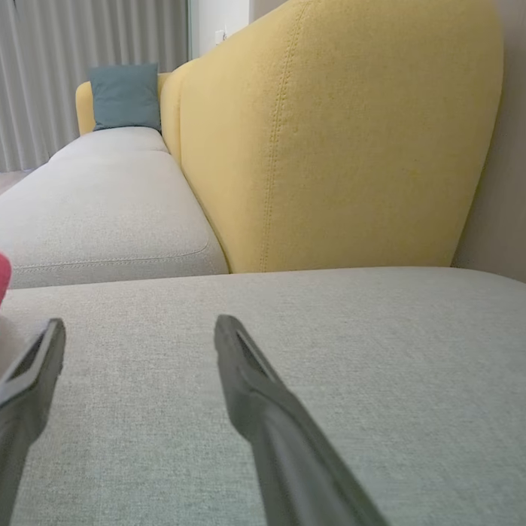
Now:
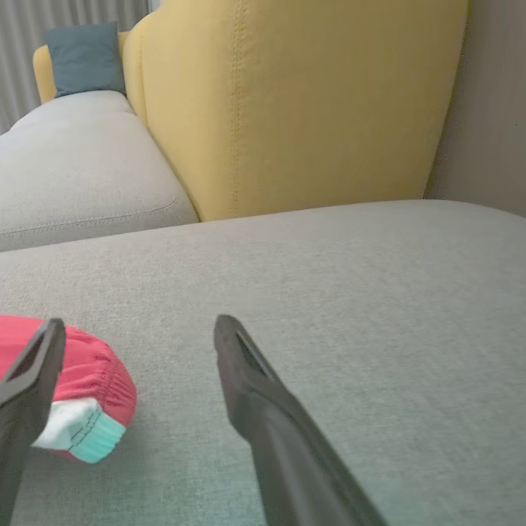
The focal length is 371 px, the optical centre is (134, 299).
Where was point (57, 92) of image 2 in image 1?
[96, 125]
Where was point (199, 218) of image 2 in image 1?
[228, 266]
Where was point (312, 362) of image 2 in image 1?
[337, 432]
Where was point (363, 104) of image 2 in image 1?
[396, 173]
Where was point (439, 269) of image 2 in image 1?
[462, 346]
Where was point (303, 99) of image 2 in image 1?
[337, 165]
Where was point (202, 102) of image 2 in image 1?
[239, 159]
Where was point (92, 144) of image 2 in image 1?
[129, 183]
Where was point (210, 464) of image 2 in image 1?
[239, 523]
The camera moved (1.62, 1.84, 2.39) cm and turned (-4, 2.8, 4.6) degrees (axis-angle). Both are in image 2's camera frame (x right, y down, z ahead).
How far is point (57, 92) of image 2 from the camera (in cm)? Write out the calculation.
Same point in image 1: (96, 125)
Lens distortion: small
Without the rotation = (96, 125) rotated by (4, -2.8, -4.6) degrees = (60, 95)
Disparity in x = 60 − 57 = 3 px, too small to triangulate
Depth ≈ 242.6 cm
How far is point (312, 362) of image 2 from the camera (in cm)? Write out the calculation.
Same point in image 1: (337, 432)
Lens distortion: small
Without the rotation = (337, 432) rotated by (4, -2.8, -4.6) degrees = (319, 385)
Disparity in y = 385 − 362 = 23 px
Pixels from centre = 385 − 299 = 86 px
Depth = (focal length × move down − pixels from centre × move ahead) / disparity = (371 × 1.84 − 86 × 2.39) / 23 = (682.64 − 205.54) / 23 = 477.1 / 23 = 20.7 cm
